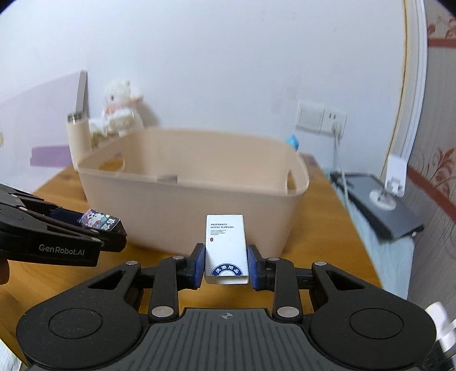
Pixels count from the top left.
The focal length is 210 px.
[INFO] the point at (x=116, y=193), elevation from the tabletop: 10 centimetres.
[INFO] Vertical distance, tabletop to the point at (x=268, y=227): 8 centimetres.
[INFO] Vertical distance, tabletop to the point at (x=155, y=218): 7 centimetres.
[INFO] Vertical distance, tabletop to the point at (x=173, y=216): 8 centimetres.
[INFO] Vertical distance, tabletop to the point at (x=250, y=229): 8 centimetres.
